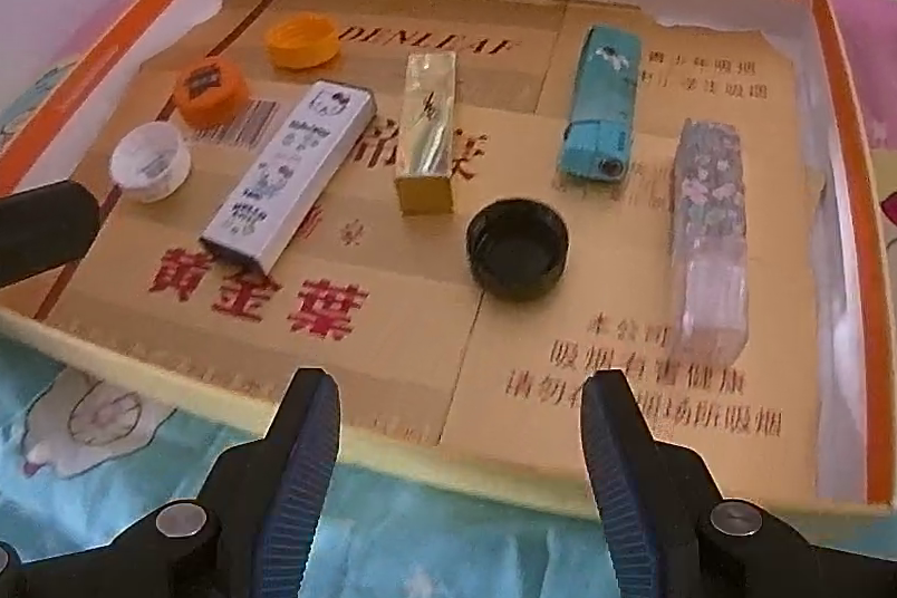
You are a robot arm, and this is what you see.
The actual distance between the teal lighter at (598,136) and the black bottle cap at (518,242) is close to 1.9 inches.
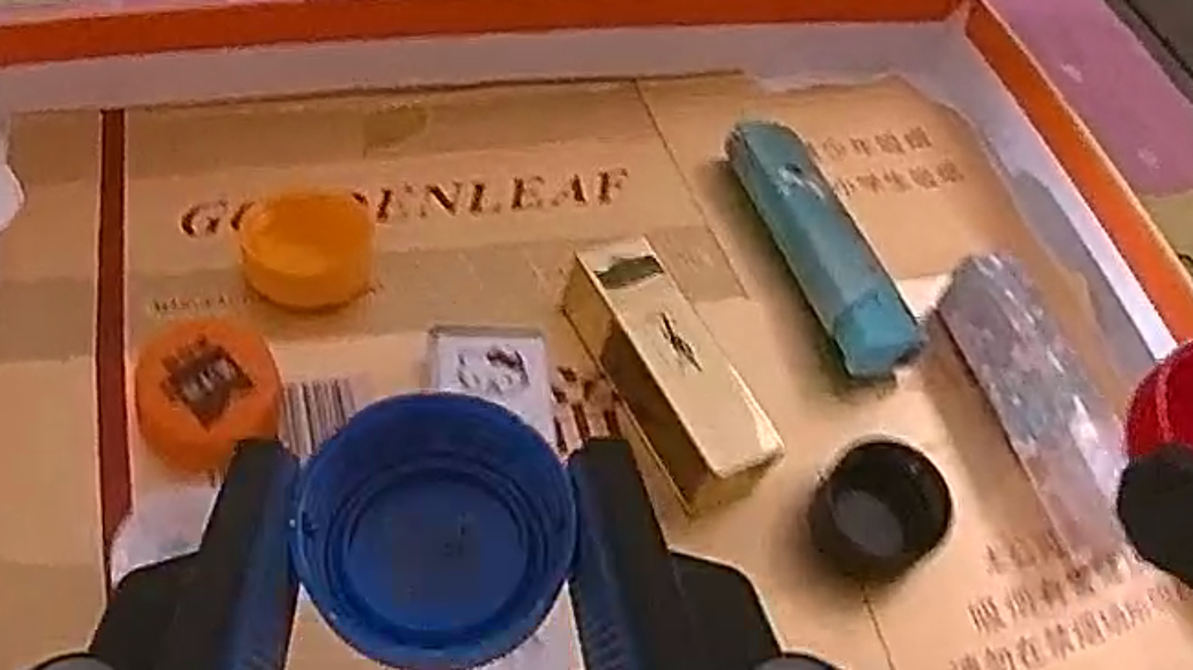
The actual distance between the gold box at (700,425) and the blue bottle cap at (435,507) is close to 4.4 inches.
